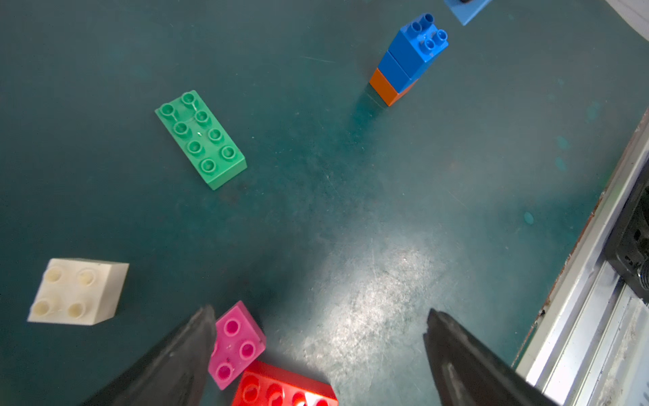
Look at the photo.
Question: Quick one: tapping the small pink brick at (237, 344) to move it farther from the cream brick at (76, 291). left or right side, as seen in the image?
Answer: left

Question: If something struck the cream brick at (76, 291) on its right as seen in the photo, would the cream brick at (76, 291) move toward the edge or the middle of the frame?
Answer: the edge

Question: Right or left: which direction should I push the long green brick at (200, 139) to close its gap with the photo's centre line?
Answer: right

